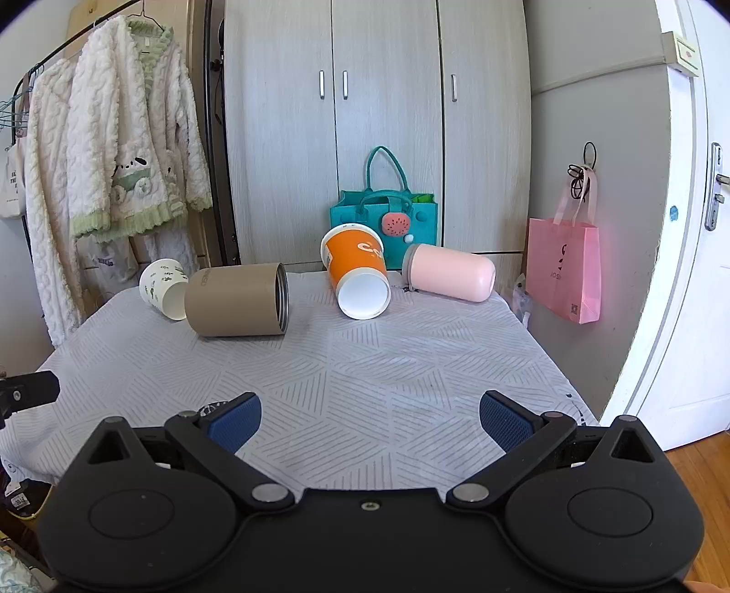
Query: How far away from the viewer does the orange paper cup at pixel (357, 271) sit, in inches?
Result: 13.8 in
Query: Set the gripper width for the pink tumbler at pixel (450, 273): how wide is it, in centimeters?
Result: 6.0 cm
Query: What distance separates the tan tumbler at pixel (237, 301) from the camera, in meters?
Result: 0.304 m
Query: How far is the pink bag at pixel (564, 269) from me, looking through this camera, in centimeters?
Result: 82.2 cm
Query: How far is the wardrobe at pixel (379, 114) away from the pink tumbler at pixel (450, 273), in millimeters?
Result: 768 mm
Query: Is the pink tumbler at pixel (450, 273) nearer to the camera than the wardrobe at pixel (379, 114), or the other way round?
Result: The pink tumbler
